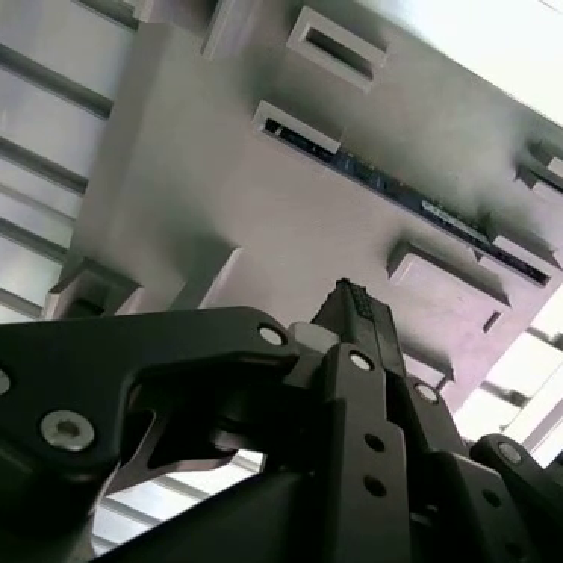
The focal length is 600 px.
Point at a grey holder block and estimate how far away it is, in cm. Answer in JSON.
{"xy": [317, 38], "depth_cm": 22.2}
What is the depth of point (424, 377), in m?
0.30
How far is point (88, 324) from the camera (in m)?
0.10
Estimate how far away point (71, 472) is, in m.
0.07
